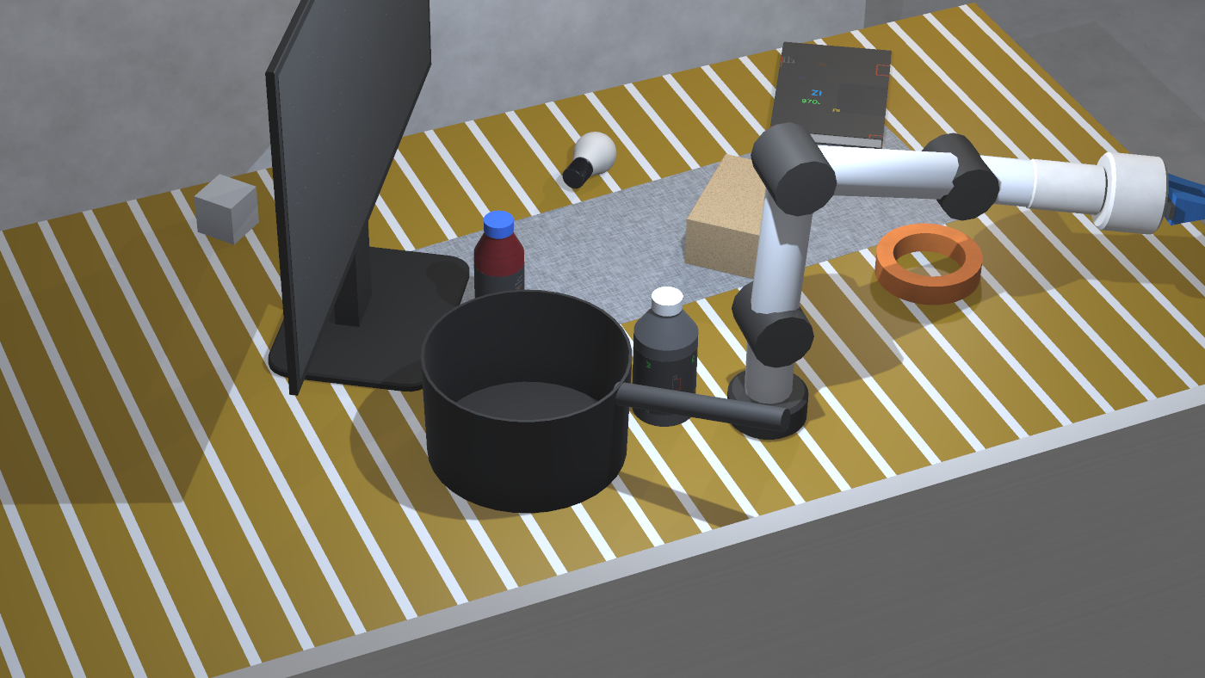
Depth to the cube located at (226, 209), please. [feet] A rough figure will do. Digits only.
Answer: 10
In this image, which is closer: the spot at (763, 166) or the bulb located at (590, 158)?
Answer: spot at (763, 166)
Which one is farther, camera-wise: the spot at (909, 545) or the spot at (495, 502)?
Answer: spot at (495, 502)
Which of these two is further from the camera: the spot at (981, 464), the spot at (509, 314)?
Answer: spot at (509, 314)
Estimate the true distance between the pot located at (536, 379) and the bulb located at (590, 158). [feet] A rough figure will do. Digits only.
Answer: 1
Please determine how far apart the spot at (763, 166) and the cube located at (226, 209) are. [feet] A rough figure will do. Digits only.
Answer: 2
